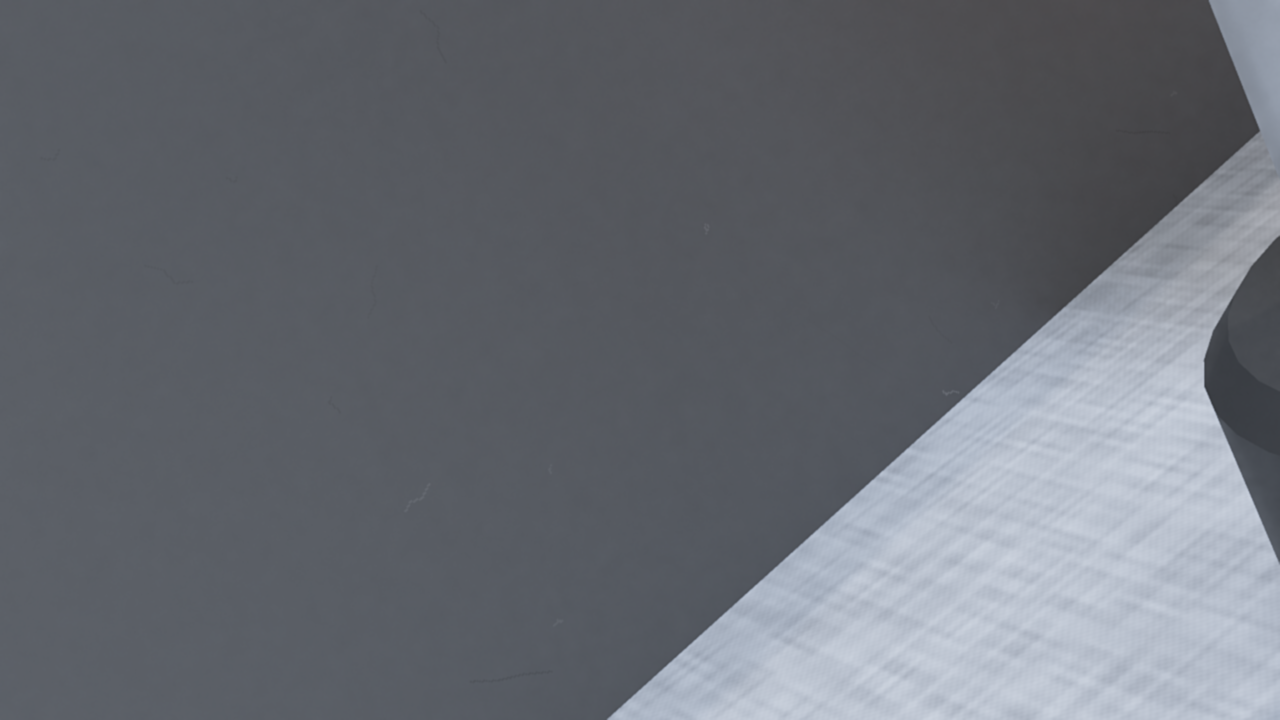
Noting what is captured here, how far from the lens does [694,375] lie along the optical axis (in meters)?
0.292

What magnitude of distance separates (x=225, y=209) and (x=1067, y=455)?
0.380 feet

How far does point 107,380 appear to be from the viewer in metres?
0.245

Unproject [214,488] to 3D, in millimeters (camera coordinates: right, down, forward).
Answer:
(-49, 15, 253)

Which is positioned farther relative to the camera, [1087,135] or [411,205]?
[1087,135]

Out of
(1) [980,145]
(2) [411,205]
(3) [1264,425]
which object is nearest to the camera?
(3) [1264,425]

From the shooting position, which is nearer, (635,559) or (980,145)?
(635,559)

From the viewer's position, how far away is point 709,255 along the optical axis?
293 mm

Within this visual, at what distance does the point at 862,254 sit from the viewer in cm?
30.8

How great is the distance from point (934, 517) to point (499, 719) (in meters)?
0.065

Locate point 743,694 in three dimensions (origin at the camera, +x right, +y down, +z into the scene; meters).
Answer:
(0.013, 0.042, 0.275)

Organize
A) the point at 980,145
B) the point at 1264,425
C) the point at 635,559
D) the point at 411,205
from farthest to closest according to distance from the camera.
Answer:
the point at 980,145 → the point at 635,559 → the point at 411,205 → the point at 1264,425

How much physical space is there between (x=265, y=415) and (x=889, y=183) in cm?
10.2

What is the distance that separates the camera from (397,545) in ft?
0.875

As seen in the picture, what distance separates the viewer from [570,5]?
0.279m

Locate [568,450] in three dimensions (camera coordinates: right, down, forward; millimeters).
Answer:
(-9, 12, 281)

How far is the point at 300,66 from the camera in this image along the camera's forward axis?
0.844 ft

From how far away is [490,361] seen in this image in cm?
27.3

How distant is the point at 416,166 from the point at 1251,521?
0.356 ft

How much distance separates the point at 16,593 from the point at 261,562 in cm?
2.9

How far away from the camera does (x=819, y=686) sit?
0.268 metres

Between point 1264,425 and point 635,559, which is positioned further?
point 635,559

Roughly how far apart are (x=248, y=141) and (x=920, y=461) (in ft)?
0.358
